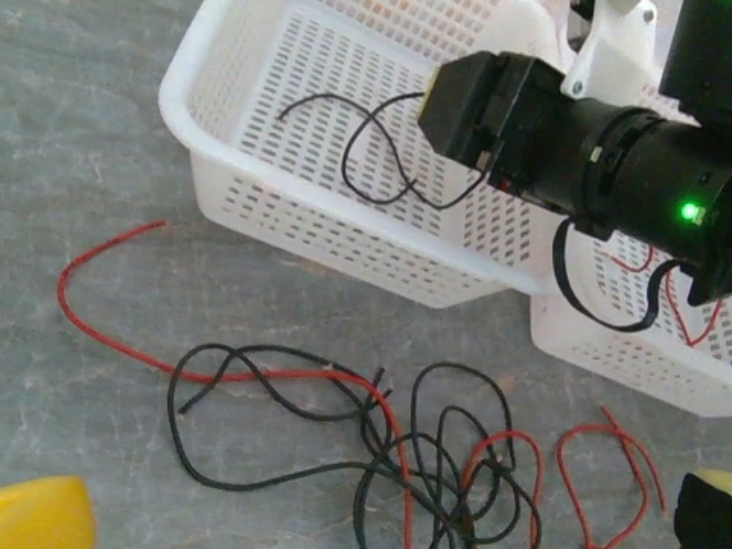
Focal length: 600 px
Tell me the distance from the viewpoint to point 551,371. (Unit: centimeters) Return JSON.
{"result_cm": 46.7}

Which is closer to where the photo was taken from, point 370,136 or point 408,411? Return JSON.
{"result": "point 408,411"}

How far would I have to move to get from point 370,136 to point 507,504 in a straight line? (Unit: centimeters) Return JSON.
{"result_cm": 30.6}

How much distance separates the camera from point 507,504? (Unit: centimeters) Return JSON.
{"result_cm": 39.1}

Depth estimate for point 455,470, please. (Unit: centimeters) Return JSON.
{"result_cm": 37.5}

